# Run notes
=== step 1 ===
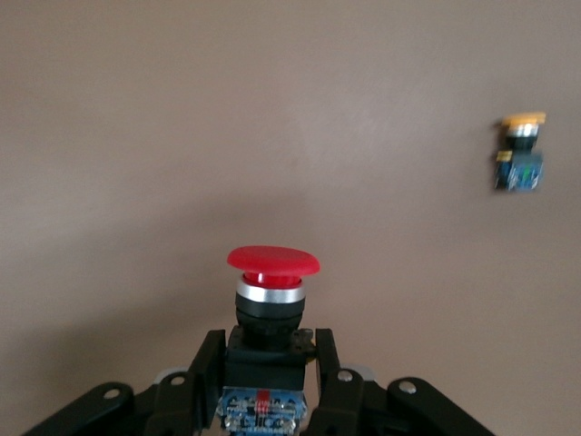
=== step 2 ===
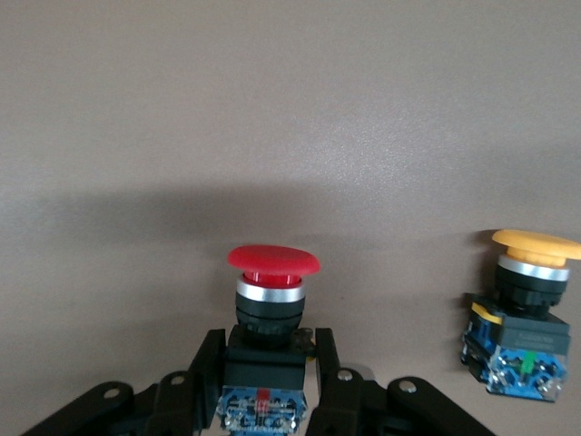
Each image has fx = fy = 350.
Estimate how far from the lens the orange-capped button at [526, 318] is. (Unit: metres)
0.163
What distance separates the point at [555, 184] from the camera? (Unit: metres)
0.183
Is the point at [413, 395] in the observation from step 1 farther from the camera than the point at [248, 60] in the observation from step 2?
no
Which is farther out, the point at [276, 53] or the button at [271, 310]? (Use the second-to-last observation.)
point at [276, 53]
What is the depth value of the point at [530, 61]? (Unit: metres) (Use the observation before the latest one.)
0.377
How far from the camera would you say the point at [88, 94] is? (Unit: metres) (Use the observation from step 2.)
0.177
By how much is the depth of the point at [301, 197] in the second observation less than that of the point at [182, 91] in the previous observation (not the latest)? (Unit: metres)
0.195
